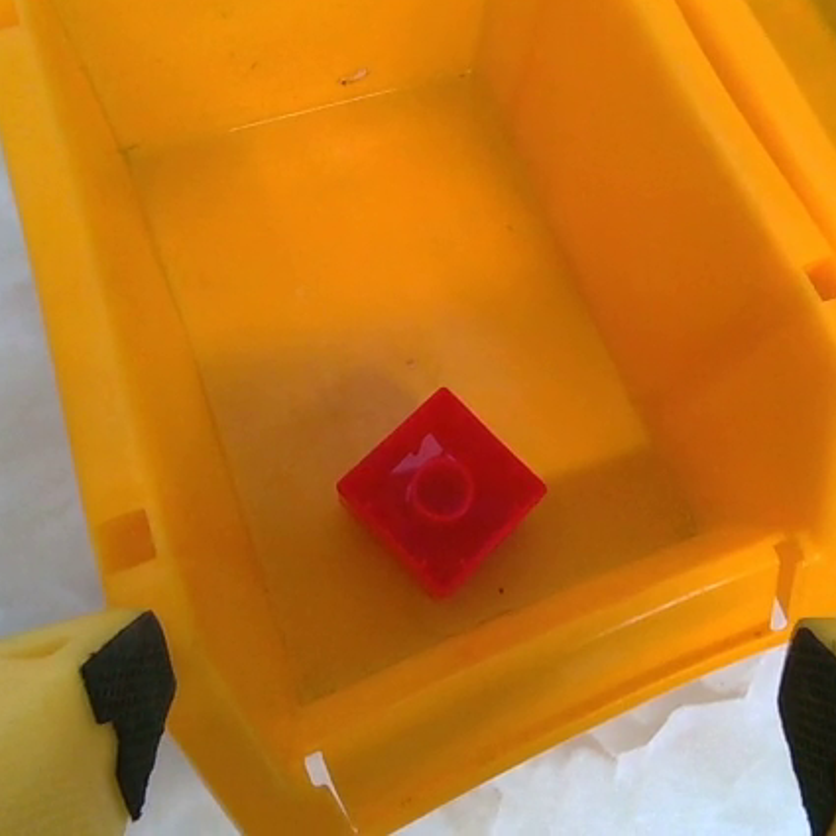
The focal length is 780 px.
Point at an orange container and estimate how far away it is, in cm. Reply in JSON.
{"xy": [351, 152], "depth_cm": 21.2}
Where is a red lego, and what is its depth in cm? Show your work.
Location: (443, 492)
Opposite edges: (388, 546), (496, 437)
Apparent span = √((496 − 388)² + (546 − 437)²) = 153 px
True span ≈ 3.2 cm
Depth = focal length × true span ÷ apparent span = 780 × 3.2 ÷ 153 = 16.3 cm
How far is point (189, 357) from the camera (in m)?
0.182
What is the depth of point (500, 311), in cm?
20.2
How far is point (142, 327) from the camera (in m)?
0.137
